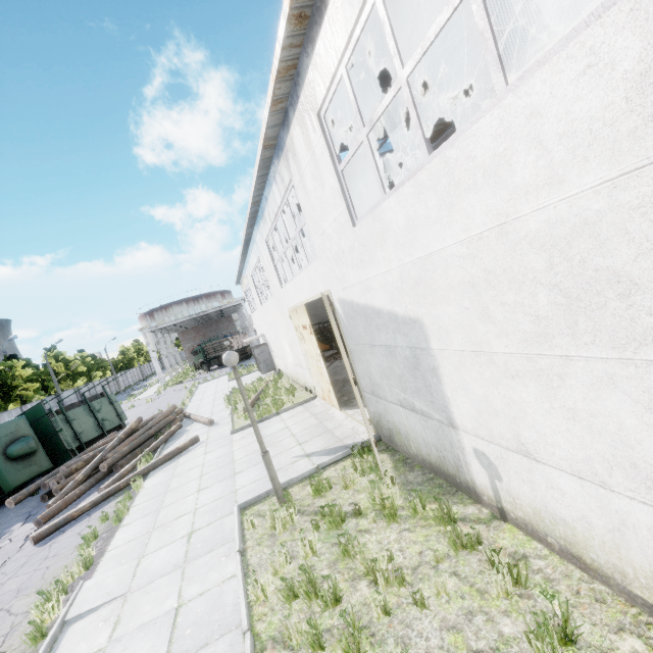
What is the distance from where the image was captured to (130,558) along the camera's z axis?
686 centimetres

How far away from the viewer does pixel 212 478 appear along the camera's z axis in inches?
375

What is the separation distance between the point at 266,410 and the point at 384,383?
829cm

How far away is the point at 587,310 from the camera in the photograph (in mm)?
2693

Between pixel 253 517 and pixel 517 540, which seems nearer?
pixel 517 540

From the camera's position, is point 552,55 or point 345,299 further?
point 345,299

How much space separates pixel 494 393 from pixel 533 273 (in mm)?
1651

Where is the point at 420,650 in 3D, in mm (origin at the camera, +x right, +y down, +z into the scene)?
(992, 3405, 3432)

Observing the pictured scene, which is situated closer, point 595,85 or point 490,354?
point 595,85

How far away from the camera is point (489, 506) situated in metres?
4.93

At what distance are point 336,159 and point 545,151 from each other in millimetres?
3958

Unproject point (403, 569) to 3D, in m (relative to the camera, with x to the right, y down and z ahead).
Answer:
(1.05, 3.31, 4.44)

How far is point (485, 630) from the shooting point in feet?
11.2

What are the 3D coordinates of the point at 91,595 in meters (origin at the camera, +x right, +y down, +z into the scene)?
(-4.31, 4.93, 5.98)

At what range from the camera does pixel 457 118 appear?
795 cm

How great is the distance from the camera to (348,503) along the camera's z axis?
6258mm

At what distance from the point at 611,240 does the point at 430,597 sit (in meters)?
4.29

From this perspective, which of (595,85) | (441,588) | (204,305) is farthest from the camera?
(204,305)

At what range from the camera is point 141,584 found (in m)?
5.95

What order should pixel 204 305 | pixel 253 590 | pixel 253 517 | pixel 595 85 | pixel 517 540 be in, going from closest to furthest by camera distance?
pixel 595 85 < pixel 517 540 < pixel 253 590 < pixel 253 517 < pixel 204 305

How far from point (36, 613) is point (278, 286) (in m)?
11.2

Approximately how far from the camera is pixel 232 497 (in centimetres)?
800

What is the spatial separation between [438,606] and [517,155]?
485cm
